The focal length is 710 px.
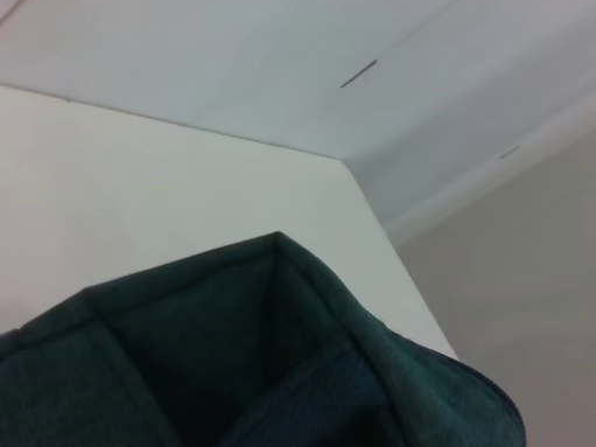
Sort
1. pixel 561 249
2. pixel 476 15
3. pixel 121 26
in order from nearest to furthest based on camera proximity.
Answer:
pixel 121 26 < pixel 476 15 < pixel 561 249

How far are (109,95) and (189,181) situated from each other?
0.315 feet

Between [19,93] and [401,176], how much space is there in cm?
70.8

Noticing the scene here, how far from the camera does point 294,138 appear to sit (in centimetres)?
76.3

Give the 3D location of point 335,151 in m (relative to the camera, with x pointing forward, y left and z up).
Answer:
(0.854, -0.045, 0.087)

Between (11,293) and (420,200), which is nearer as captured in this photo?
(11,293)

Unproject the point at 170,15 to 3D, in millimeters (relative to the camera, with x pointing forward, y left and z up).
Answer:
(462, 83, 136)

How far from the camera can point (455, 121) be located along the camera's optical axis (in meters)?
0.955

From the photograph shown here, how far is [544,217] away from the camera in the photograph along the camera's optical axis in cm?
140.6

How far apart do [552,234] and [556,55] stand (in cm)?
58.7

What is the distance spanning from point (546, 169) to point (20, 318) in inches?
48.12

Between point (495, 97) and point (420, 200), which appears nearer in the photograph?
point (495, 97)

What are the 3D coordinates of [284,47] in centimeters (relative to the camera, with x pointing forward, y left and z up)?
(56.8, 1.1, 14.1)

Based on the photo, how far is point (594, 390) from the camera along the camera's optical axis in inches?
55.21

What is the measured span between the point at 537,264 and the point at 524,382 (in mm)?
237

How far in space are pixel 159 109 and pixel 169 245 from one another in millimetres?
130

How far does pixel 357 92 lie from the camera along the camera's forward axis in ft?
2.370

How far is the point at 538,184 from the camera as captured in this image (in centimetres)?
140.5

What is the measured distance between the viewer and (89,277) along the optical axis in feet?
1.352

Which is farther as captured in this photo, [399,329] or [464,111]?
[464,111]

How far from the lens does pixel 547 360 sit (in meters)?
1.424

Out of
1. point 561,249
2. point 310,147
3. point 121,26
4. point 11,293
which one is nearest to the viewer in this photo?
point 11,293

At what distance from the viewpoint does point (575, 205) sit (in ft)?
4.551
